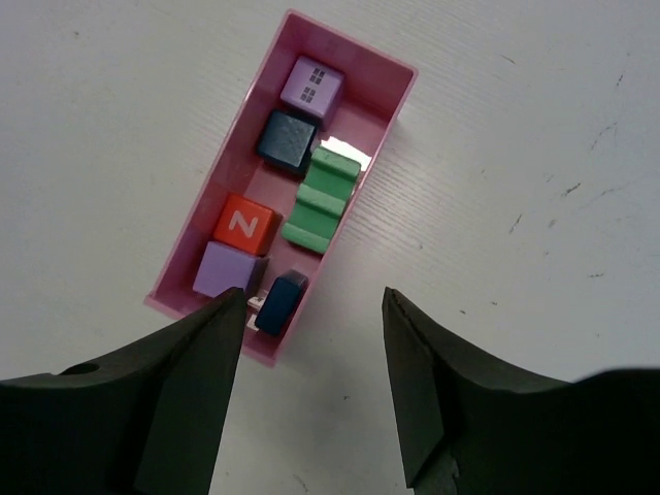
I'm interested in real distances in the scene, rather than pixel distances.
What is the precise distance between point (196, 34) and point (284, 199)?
0.130m

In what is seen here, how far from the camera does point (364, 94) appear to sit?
0.251 metres

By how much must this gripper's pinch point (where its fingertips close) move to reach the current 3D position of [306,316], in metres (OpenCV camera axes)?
(-0.010, 0.026, 0.126)

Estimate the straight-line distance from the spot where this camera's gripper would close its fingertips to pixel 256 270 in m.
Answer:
0.098

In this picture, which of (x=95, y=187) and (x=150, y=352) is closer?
(x=150, y=352)

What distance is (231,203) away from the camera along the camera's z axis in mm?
242

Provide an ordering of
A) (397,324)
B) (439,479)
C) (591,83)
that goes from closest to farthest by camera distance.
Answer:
(439,479)
(397,324)
(591,83)

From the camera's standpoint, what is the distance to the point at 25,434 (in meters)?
0.048

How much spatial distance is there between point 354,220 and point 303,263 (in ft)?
0.148

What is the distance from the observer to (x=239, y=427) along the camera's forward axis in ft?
0.911

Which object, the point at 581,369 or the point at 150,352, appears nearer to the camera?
the point at 150,352

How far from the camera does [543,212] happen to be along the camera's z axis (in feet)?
0.888

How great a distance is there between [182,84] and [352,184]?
14.0 cm

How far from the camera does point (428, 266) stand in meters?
0.273

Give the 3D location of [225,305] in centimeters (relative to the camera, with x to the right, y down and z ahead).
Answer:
(-3.2, 1.6, 12.5)

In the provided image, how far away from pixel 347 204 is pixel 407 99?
90 mm

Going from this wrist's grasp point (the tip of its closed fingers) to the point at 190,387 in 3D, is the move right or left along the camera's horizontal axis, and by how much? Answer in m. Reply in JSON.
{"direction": "left", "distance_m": 0.026}

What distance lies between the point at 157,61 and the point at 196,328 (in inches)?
9.67

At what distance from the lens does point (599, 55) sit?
0.880 feet

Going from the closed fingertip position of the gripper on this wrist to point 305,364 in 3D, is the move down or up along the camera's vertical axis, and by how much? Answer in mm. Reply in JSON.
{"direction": "down", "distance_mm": 59}

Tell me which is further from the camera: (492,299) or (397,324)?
(492,299)

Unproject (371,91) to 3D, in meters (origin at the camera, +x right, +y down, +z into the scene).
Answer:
(0.025, -0.098, 0.243)

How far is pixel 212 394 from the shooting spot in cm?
11.2

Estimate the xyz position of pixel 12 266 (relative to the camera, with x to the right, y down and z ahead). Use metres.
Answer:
(-0.223, 0.009, 0.280)

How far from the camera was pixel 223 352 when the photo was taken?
0.401 feet

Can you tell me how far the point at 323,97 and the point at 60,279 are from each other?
21.9 cm

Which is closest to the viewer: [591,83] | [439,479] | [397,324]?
[439,479]
